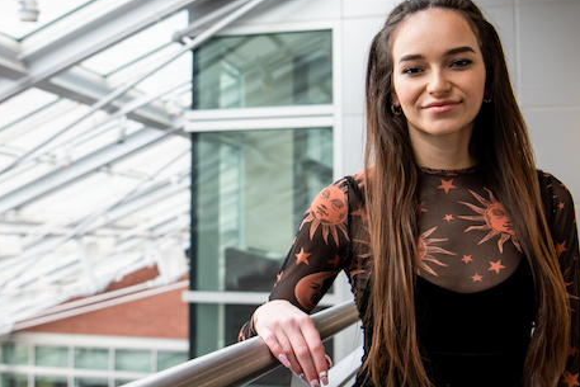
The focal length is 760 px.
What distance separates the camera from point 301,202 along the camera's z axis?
6.35 m

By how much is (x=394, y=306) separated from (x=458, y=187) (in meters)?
0.24

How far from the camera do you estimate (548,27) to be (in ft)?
20.1

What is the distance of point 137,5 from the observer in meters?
6.31

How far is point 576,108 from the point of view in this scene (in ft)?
19.9

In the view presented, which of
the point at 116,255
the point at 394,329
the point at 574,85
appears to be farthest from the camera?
the point at 116,255

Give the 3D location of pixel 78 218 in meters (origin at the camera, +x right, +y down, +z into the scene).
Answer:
(-3.43, 0.41, 12.27)

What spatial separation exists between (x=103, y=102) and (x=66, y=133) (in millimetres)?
1477

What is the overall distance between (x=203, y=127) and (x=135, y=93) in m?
2.25

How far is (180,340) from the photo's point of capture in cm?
1785

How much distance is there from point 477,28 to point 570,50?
5.28m

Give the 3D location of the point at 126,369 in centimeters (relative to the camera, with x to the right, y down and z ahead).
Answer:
(-388, 417, 1814)

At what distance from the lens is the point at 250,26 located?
21.6 ft

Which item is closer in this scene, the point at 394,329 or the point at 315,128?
the point at 394,329

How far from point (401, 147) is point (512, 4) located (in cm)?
539

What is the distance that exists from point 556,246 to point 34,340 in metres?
18.9

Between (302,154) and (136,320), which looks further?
(136,320)

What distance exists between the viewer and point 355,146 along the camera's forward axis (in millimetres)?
6220

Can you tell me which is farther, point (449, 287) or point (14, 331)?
point (14, 331)

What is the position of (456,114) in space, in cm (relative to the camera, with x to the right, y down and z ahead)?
(26, -12, 118)

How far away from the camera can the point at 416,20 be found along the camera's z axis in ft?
3.97

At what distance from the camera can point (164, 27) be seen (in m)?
7.14

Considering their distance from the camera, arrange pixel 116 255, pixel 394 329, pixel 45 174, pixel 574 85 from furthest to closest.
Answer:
pixel 116 255 → pixel 45 174 → pixel 574 85 → pixel 394 329
